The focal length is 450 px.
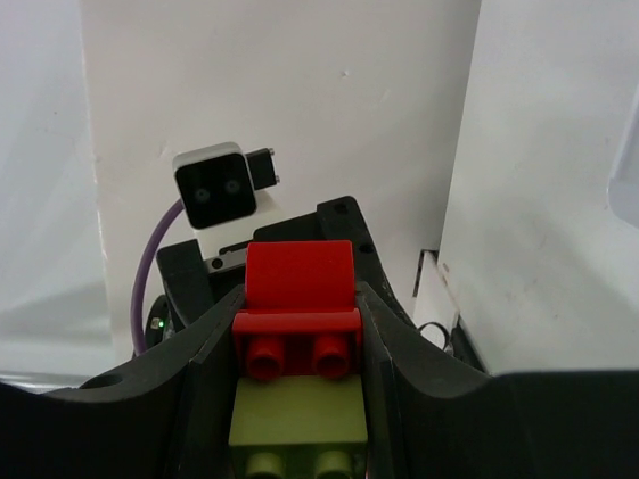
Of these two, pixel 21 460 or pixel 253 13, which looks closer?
pixel 21 460

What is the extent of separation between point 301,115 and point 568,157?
1.347 feet

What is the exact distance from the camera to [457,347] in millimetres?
550

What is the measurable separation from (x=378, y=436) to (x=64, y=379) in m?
0.941

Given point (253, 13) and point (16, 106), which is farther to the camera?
point (16, 106)

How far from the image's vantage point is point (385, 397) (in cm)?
7.3

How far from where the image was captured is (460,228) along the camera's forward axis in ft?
1.952

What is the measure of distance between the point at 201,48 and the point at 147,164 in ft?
0.631

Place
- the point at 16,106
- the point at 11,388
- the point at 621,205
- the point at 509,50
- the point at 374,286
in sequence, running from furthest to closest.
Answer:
1. the point at 16,106
2. the point at 509,50
3. the point at 621,205
4. the point at 374,286
5. the point at 11,388

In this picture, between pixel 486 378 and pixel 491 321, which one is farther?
pixel 491 321

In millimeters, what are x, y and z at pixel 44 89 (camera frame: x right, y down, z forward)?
(-431, -236, 697)

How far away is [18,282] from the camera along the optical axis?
0.824 m

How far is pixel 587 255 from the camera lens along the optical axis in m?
0.317

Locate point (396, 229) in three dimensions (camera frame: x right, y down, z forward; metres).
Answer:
(0.128, -0.017, 0.748)

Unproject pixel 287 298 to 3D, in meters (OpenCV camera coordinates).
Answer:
(-0.009, 0.016, 0.125)

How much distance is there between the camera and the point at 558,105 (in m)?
0.365

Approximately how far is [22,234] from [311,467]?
2.840ft

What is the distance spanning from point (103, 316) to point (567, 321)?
792 millimetres

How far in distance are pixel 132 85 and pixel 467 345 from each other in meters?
0.579

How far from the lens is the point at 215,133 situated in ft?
2.218

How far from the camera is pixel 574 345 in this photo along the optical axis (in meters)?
0.326

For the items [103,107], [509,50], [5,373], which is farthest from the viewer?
[5,373]

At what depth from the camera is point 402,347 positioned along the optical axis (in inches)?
3.55
